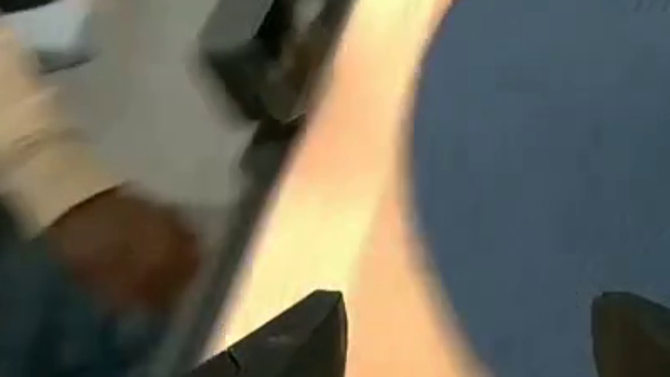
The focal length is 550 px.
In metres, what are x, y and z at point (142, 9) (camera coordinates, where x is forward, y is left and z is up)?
(2.008, 0.646, 0.611)

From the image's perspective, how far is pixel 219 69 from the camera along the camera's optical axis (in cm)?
22.3

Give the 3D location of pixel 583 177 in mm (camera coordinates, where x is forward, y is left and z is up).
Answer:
(185, -89, 4)

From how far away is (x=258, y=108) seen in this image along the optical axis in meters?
0.23

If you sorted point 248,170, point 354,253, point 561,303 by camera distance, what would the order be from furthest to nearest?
point 248,170 → point 354,253 → point 561,303

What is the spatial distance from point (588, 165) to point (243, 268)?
0.442 feet

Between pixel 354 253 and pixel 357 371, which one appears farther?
pixel 354 253

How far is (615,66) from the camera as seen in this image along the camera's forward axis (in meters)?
0.21

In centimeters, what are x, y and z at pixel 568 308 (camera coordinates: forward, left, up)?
(16.1, -7.3, -3.8)

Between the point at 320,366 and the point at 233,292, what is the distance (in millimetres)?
131

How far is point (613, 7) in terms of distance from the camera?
0.743 feet

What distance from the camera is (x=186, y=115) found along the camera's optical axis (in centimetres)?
158.6

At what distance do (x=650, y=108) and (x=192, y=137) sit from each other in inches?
55.97

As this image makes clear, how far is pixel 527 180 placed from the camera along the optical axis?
0.19 metres

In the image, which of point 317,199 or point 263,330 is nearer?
point 263,330

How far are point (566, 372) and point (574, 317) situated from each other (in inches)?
0.70

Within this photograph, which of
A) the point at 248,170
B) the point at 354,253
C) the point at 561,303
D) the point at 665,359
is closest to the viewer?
the point at 665,359

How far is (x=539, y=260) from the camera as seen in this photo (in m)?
0.17

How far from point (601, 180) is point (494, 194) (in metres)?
0.04

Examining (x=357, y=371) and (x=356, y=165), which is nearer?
(x=357, y=371)

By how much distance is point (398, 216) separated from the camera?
203 millimetres

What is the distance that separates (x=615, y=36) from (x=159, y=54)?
1756mm

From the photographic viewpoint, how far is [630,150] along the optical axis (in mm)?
185
